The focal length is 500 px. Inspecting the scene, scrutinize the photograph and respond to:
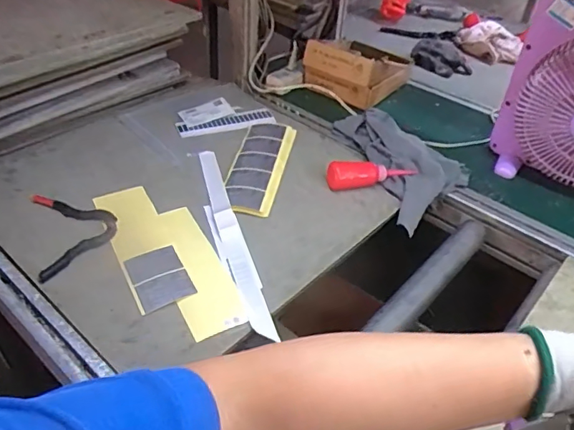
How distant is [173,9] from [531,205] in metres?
0.778

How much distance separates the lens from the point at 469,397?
0.292 metres

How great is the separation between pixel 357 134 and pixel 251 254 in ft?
1.231

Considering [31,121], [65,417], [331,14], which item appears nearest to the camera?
[65,417]

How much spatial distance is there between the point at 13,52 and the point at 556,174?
0.954m

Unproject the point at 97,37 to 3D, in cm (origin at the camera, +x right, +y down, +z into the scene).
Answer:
(-34.0, -32.0, 89.4)

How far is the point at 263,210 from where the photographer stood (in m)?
0.807

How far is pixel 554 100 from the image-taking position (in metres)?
0.802

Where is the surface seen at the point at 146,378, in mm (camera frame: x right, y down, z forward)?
(-80, 94, 285)

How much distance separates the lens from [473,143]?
1014mm

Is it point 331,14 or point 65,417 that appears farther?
point 331,14

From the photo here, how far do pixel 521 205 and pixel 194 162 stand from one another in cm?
58.3

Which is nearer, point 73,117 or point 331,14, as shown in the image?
point 73,117

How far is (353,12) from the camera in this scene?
1.420 m

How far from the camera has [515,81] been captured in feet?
2.871

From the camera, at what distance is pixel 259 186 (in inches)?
34.05

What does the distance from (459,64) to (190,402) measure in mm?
1197

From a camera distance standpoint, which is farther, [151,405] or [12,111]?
[12,111]

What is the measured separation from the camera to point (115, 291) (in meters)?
0.690

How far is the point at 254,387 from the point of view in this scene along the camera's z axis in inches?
11.39

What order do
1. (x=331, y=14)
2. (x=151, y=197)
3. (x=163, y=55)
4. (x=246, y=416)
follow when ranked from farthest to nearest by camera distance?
(x=331, y=14) > (x=163, y=55) > (x=151, y=197) > (x=246, y=416)

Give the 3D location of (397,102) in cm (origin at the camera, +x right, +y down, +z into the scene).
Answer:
(25.0, -25.4, 112.4)

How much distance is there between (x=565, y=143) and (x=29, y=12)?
1022mm
